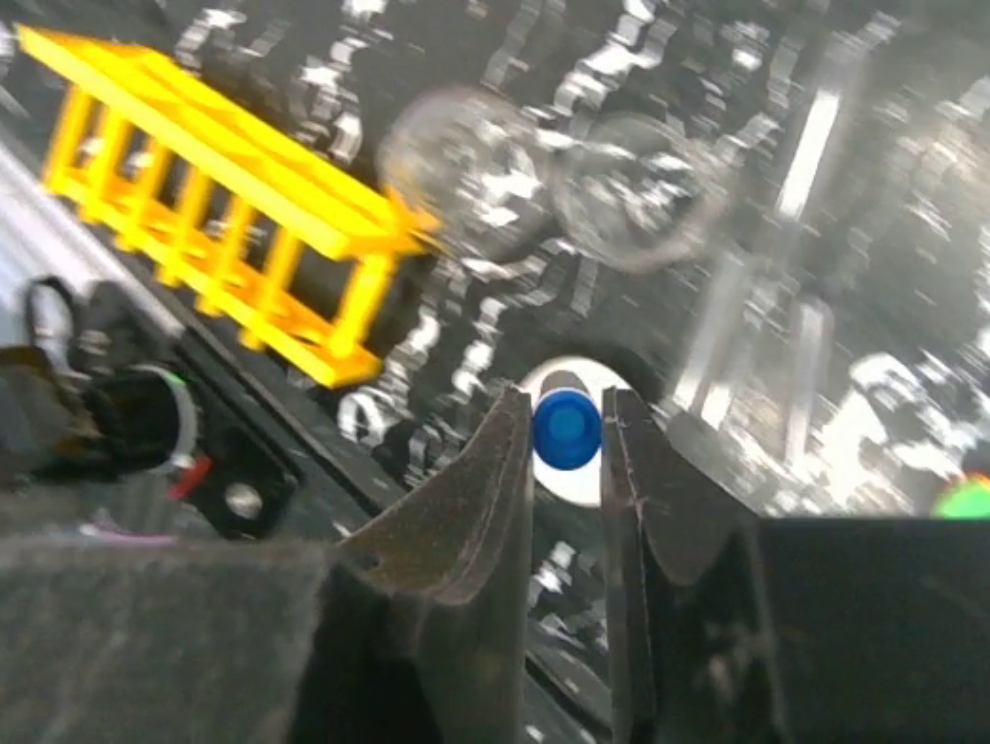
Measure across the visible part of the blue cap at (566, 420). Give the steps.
Physical size: about 1.3 cm
Edges: (566, 390), (566, 469)
Size in pixels = 469 - 390 = 79 px
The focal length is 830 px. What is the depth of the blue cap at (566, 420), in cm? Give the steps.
Depth = focal length * physical size / size in pixels = 830 * 1.3 / 79 = 13.7 cm
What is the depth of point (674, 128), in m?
0.38
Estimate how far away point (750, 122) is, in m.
0.36
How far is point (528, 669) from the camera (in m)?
0.43
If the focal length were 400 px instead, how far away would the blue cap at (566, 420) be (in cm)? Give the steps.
Depth = focal length * physical size / size in pixels = 400 * 1.3 / 79 = 6.6 cm
